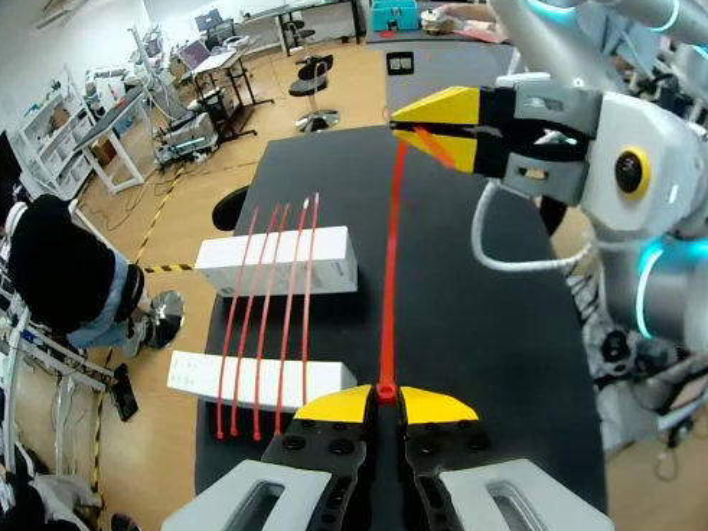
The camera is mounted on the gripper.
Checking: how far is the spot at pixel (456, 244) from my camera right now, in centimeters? about 56 cm
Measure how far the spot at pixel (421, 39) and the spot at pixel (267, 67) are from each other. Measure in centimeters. about 317 cm
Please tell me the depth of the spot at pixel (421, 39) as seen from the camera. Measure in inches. about 51 in
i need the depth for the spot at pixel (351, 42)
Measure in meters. about 3.62 m
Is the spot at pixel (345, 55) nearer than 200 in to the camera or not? yes
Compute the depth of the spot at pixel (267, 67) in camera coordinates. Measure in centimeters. about 354 cm
